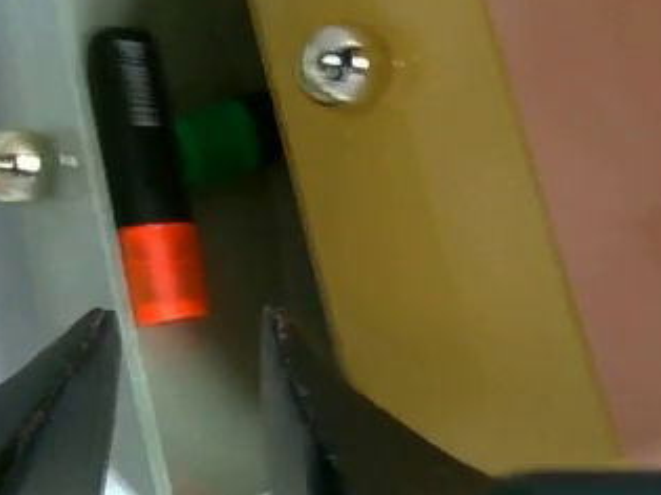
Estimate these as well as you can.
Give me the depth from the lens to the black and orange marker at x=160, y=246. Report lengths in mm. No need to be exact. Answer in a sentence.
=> In this image, the depth of the black and orange marker at x=160, y=246 is roughly 272 mm.
